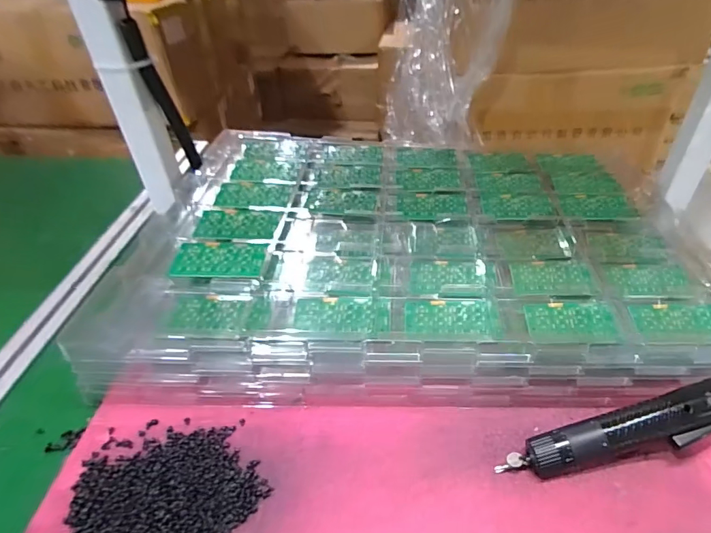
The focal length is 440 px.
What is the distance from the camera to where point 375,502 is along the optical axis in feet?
1.162

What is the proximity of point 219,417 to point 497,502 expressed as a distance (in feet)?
0.851

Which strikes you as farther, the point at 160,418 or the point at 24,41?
the point at 24,41

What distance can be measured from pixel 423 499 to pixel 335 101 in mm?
2258

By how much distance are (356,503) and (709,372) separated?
34.3 centimetres

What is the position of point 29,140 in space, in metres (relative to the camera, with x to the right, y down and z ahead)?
(-0.787, -0.307, 1.241)

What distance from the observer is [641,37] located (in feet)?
2.625

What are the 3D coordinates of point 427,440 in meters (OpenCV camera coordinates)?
(0.068, 0.160, 0.394)

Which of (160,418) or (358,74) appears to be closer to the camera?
(160,418)

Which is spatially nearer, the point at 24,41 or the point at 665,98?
the point at 665,98

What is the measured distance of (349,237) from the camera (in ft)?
1.780

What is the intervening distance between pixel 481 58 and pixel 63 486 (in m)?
0.760

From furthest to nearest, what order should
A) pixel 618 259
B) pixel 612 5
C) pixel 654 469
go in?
1. pixel 612 5
2. pixel 618 259
3. pixel 654 469

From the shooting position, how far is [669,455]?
0.351 meters

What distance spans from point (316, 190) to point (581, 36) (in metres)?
0.622

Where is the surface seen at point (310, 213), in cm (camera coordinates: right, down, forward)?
(-5.1, -6.6, 57.2)

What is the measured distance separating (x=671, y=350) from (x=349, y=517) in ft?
1.025

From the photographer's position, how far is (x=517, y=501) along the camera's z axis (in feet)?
1.117

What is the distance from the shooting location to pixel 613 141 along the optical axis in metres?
0.924

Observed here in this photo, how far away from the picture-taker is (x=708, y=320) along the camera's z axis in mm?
397

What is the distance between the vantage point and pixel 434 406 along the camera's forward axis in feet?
1.368

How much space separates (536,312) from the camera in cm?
42.7

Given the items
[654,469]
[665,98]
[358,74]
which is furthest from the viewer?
[358,74]
